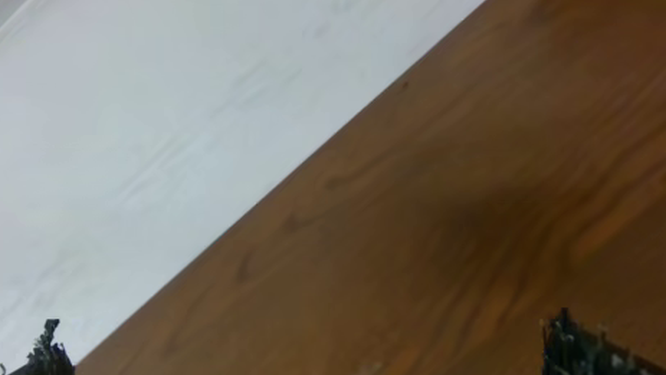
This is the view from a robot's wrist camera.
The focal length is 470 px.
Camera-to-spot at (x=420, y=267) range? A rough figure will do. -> 47 centimetres
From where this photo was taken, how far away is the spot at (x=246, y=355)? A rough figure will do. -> 52 centimetres
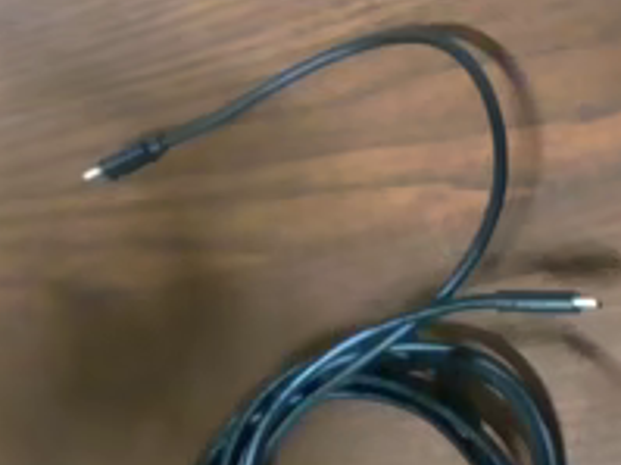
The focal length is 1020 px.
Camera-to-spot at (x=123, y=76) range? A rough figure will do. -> 44 centimetres
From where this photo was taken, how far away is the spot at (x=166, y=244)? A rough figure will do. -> 40 centimetres
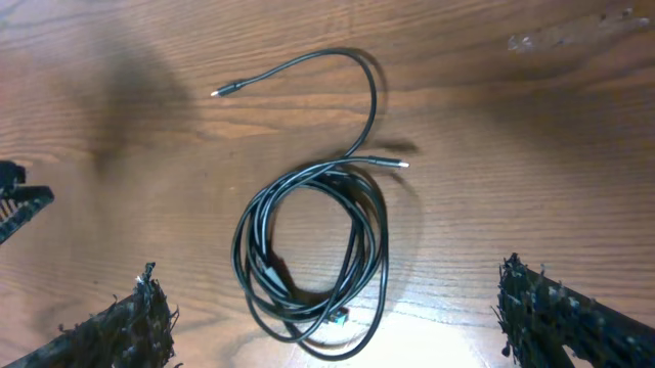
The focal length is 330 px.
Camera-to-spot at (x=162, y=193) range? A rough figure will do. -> 37 centimetres
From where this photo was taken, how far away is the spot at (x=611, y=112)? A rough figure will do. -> 22 centimetres
